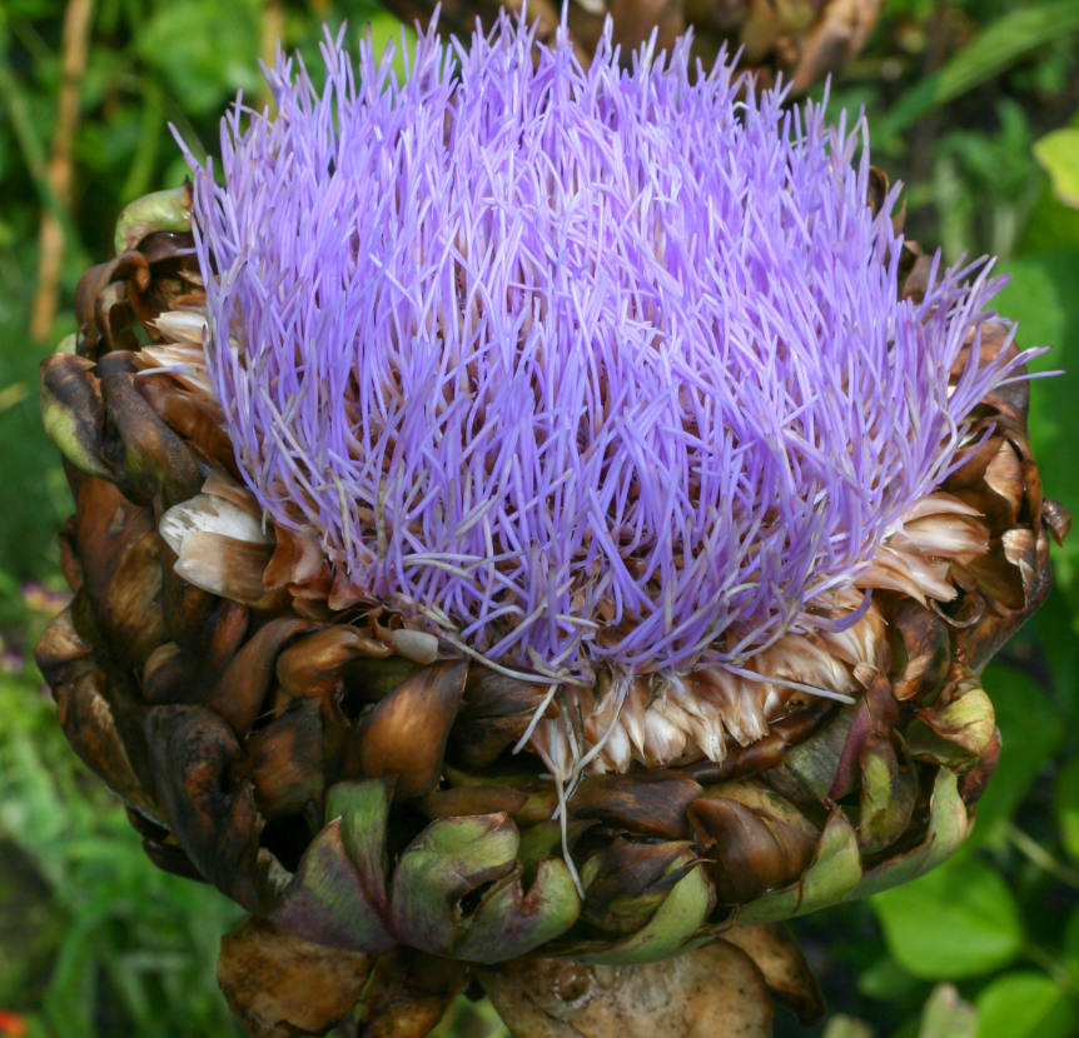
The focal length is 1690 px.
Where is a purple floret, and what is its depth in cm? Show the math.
Position in the image: (577, 348)
Edge pixels: (195, 223), (953, 460)
Apparent span = √((953 - 195)² + (460 - 223)²) = 794 px
Real span ≈ 9.0 cm
Depth = focal length × real span / apparent span = 1690 × 9.0 / 794 = 19.2 cm
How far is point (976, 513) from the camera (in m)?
0.20
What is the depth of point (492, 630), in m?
0.19
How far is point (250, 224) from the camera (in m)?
0.20
